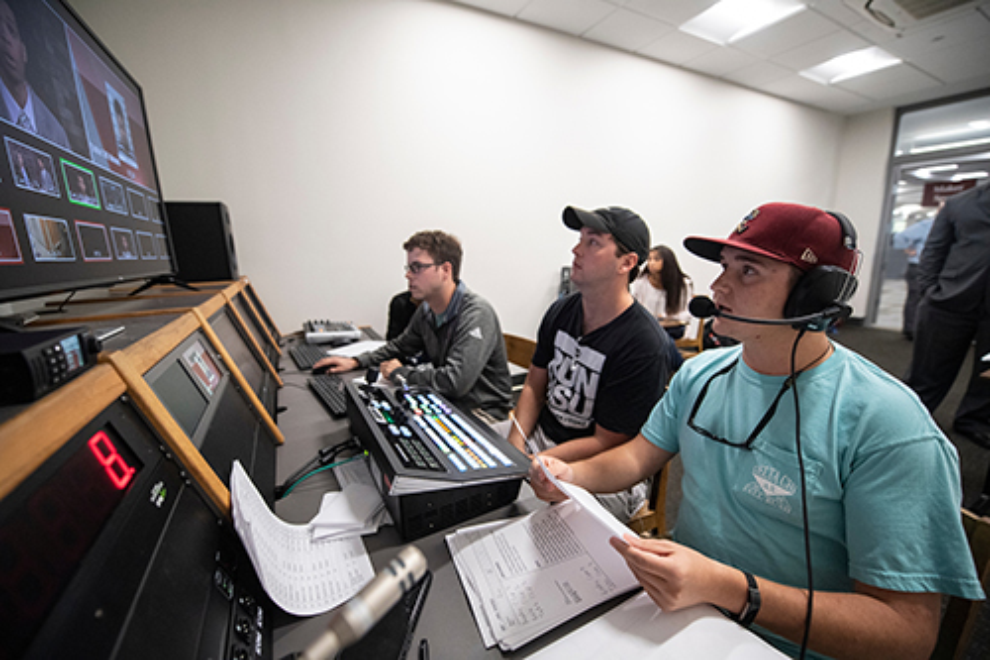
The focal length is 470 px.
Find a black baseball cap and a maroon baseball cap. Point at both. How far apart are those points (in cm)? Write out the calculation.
Black baseball cap: pixel (612, 226), depth ≈ 109.3 cm
Maroon baseball cap: pixel (787, 236), depth ≈ 64.9 cm
Difference in the image plane ≈ 17.0 cm
Depth difference = 109.3 - 64.9 = 44.4 cm
Straight-line distance = √(difference in the image plane² + depth difference²) = √(17.0² + 44.4²) = 47.5 cm
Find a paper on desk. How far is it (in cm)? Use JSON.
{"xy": [539, 569], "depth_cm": 58.8}
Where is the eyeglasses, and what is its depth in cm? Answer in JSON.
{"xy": [759, 425], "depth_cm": 65.7}
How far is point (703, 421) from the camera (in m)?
0.734
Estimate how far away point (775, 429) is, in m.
0.646
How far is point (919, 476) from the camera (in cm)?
53.6
